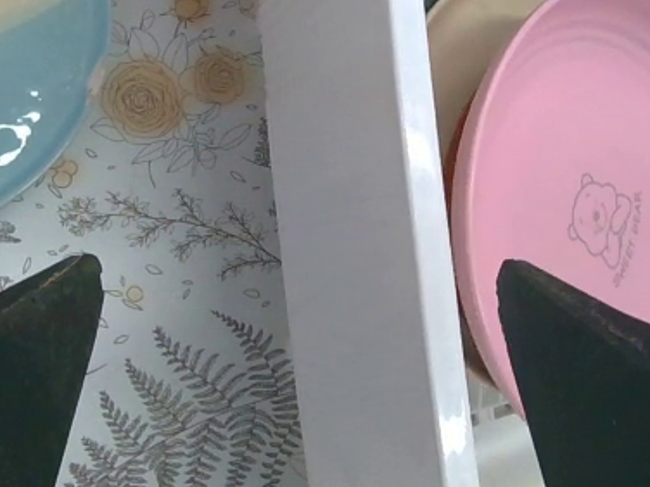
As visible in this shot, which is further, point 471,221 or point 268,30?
point 268,30

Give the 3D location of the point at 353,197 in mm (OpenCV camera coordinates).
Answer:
(10, -16, 233)

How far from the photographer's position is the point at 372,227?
8.58 inches

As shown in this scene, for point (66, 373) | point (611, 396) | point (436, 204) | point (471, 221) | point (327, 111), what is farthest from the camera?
point (327, 111)

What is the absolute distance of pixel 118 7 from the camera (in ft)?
1.028

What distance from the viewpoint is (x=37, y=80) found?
11.47 inches

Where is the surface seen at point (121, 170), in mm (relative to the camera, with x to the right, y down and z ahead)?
(-95, -34, 314)

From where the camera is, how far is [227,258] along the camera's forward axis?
0.338m

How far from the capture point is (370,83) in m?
0.207

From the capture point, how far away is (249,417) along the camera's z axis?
343 millimetres

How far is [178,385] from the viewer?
0.326 metres

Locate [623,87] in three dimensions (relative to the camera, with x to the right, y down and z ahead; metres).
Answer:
(0.131, -0.069, 0.296)

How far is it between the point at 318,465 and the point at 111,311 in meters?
0.116

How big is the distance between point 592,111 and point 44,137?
23.8 cm

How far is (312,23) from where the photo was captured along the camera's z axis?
25.7 cm

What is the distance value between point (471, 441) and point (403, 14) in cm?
12.1

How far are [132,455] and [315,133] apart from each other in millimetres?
172

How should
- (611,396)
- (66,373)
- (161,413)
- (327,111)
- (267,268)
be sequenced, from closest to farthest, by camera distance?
1. (611,396)
2. (66,373)
3. (327,111)
4. (161,413)
5. (267,268)

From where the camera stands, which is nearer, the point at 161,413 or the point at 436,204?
the point at 436,204

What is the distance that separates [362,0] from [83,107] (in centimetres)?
15.1

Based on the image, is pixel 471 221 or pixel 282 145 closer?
pixel 471 221

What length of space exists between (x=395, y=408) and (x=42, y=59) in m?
0.212

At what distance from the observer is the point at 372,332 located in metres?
0.231
